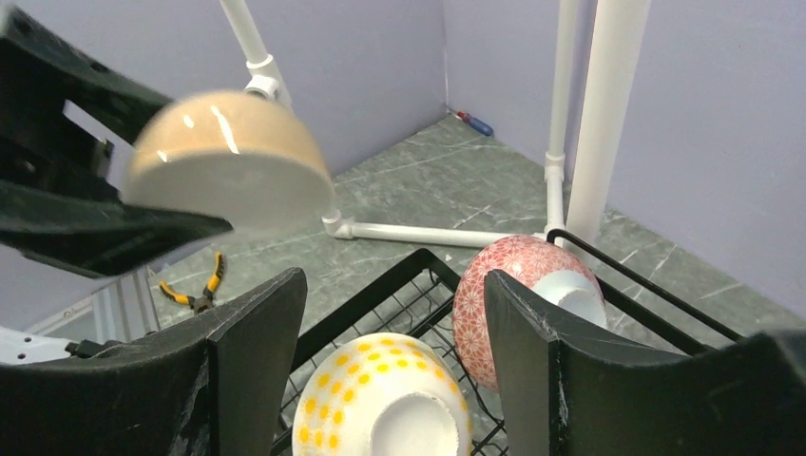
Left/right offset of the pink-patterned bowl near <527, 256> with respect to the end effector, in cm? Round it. 8 cm to the right, more or less.
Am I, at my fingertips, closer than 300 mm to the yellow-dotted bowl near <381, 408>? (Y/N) Y
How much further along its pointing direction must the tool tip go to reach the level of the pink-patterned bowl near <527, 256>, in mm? Approximately 76 mm.
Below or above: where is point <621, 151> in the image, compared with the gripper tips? In the image, point <621, 151> is above the gripper tips.
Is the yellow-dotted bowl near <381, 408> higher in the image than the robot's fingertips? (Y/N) N.
